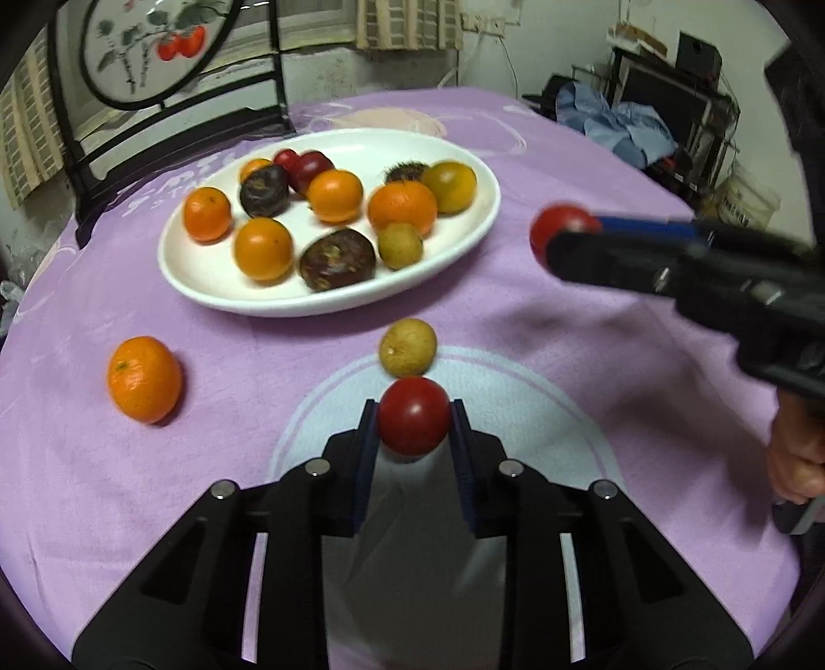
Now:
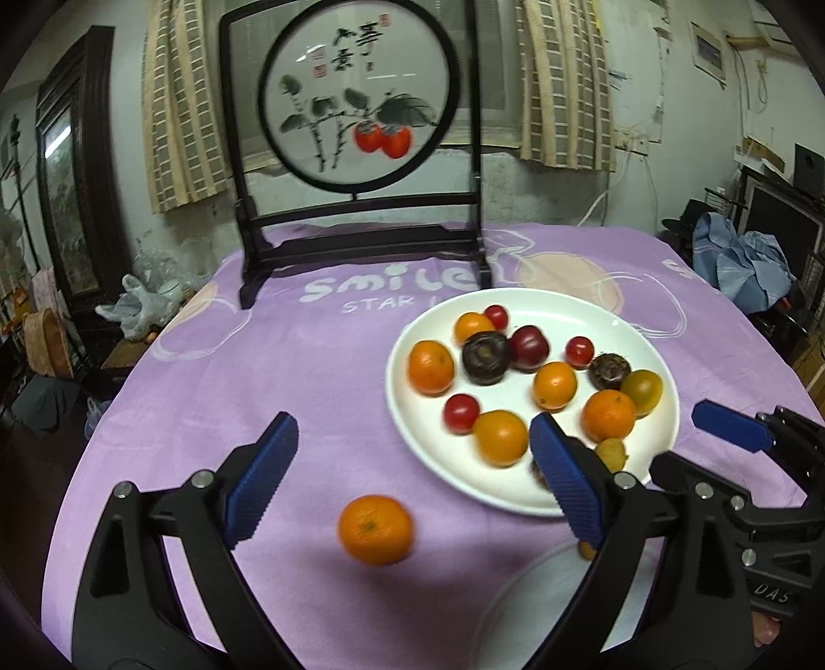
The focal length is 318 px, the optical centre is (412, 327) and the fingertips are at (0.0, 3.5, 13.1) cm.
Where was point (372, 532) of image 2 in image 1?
[125, 373]
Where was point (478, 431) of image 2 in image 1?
[235, 248]
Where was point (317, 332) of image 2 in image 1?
[130, 233]
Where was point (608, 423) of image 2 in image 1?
[391, 208]
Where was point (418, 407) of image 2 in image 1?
[194, 255]
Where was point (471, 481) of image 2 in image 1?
[231, 302]
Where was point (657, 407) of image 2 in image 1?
[474, 201]
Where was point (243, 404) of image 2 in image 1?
[70, 323]
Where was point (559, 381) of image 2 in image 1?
[336, 186]
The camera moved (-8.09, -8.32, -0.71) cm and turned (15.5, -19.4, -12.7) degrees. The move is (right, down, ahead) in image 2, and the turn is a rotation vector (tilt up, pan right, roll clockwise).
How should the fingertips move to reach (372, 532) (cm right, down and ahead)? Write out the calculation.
In image 1: (125, 373)
Lens distortion: too large to triangulate
Depth by eye ≈ 14.6 cm
Right of the camera ≈ -2.1 cm
Down from the camera ≈ 11.2 cm
Offset = (right, down, depth) − fingertips = (-2.1, 11.2, 14.6) − (0.0, 3.5, 13.1) = (-2.1, 7.7, 1.5) cm
Would closing now pinch that exact spot? no
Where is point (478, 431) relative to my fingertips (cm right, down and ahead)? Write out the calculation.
In image 1: (235, 248)
Lens distortion: too large to triangulate
Depth by eye ≈ 19.9 cm
Right of the camera ≈ 4.4 cm
Down from the camera ≈ 6.9 cm
Offset = (right, down, depth) − fingertips = (4.4, 6.9, 19.9) − (0.0, 3.5, 13.1) = (4.4, 3.4, 6.8) cm
Would closing now pinch that exact spot? no
